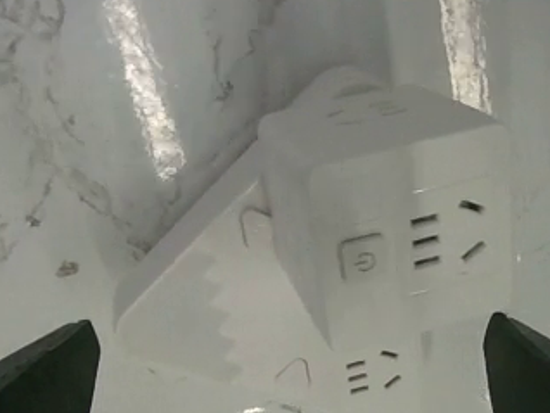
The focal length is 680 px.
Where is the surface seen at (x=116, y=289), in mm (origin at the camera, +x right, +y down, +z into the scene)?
(-65, 35, 280)

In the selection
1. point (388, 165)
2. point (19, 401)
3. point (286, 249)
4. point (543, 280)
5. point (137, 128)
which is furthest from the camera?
point (543, 280)

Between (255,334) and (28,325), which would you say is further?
(28,325)

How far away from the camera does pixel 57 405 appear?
125 millimetres

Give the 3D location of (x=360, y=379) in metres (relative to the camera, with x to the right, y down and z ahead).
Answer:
(0.035, 0.070, 0.270)

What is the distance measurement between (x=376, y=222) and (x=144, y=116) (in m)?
0.124

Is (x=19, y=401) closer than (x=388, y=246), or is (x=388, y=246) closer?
(x=19, y=401)

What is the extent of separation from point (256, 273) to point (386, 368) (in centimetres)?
7.0

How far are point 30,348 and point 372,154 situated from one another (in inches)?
3.69

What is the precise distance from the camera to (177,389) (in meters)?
0.316

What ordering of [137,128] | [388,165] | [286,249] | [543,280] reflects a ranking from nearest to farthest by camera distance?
[388,165] → [286,249] → [137,128] → [543,280]

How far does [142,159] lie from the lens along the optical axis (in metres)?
0.275

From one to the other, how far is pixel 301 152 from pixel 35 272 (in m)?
0.162

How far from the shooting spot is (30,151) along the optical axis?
0.275 meters

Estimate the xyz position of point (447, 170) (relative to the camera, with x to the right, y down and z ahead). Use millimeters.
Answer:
(46, -9, 180)

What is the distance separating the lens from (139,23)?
25.6cm

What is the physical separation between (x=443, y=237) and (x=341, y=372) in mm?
101

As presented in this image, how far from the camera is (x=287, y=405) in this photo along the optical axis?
318mm

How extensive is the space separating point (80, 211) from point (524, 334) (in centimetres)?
20.2

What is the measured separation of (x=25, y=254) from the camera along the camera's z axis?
29.1cm

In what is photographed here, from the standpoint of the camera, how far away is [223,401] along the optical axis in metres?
0.318

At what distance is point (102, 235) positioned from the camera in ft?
0.943
